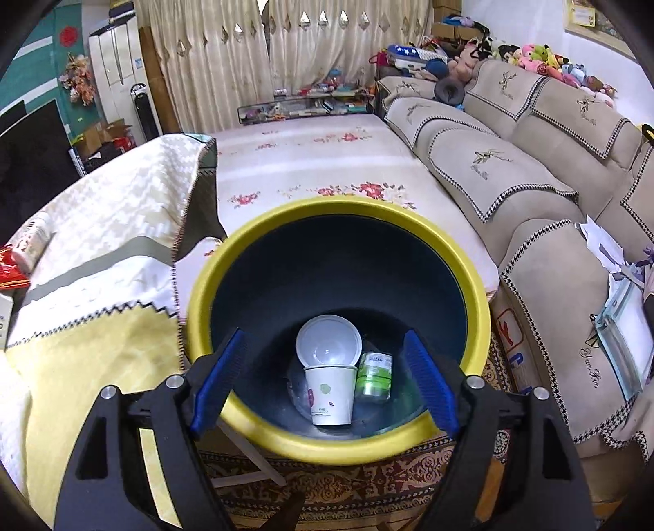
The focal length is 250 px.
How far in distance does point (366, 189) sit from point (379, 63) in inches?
67.60

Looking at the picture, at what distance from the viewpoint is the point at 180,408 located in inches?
2.43

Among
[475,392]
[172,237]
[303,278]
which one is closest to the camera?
[475,392]

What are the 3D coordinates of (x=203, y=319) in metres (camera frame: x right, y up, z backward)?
(-0.092, -0.040, -0.173)

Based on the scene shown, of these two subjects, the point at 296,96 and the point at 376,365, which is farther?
the point at 296,96

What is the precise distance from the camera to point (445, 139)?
3.207 ft

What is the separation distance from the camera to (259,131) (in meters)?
1.792

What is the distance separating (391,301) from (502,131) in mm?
1557

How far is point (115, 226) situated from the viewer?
184mm

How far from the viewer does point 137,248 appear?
0.521 ft

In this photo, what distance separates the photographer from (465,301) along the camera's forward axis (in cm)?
17.6

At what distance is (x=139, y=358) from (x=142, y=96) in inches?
95.75

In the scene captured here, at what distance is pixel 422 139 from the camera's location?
116.1 centimetres

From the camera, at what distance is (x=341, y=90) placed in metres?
1.928

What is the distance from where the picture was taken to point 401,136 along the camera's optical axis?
1.465 m

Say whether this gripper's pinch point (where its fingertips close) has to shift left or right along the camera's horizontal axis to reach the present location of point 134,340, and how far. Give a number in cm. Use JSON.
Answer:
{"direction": "left", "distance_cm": 11.0}

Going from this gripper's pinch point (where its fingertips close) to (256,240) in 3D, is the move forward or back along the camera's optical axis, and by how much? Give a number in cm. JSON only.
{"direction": "forward", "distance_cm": 10.5}

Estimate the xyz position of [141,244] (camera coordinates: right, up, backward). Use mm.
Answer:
(-147, 18, -162)

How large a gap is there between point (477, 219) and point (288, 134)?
56.46 inches

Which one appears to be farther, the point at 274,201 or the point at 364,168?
the point at 364,168

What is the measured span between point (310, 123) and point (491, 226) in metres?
1.639

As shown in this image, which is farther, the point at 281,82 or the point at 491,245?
the point at 281,82

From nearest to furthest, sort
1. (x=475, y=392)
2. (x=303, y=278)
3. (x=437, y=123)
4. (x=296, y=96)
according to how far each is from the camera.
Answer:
(x=475, y=392), (x=303, y=278), (x=437, y=123), (x=296, y=96)

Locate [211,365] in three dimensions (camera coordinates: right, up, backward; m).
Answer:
(-0.043, -0.038, -0.085)

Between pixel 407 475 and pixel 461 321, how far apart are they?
2.266 ft

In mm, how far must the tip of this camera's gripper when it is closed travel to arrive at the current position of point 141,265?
141

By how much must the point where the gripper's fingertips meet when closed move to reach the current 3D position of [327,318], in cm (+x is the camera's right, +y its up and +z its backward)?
(0.3, -3.5, -21.6)
